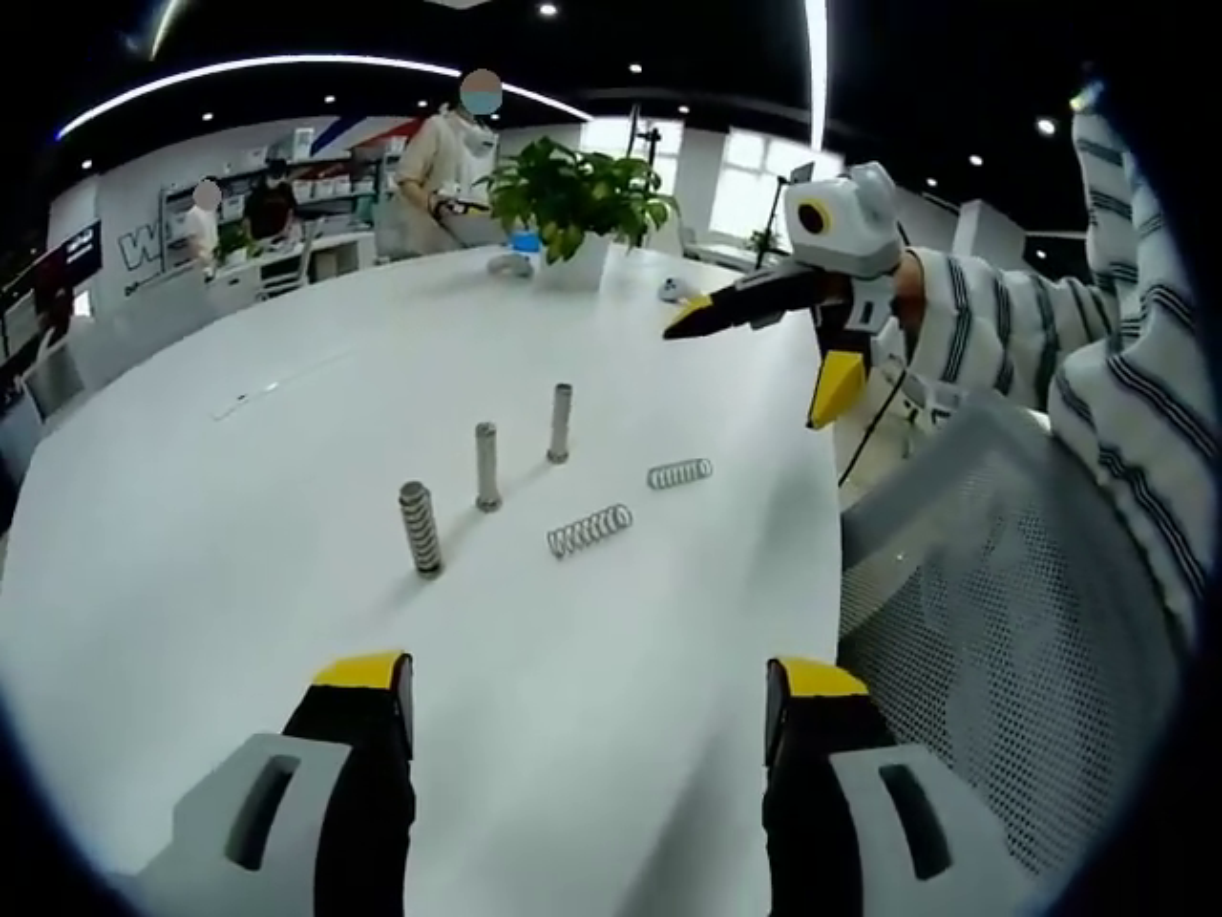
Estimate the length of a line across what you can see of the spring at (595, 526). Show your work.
Physical size ≈ 5.6 cm
Edge pixels: (549, 548), (629, 511)
Size in pixels = √((629 - 549)² + (548 - 511)²) = 88 px
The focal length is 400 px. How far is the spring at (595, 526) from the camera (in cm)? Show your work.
Distance = focal length · physical size / size in pixels = 400 · 5.6 / 88 = 25.5 cm
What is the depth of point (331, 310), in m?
0.588
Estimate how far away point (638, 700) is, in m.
0.164
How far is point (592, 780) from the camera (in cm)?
13.1
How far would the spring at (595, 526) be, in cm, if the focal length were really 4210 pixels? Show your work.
Distance = focal length · physical size / size in pixels = 4210 · 5.6 / 88 = 267.9 cm
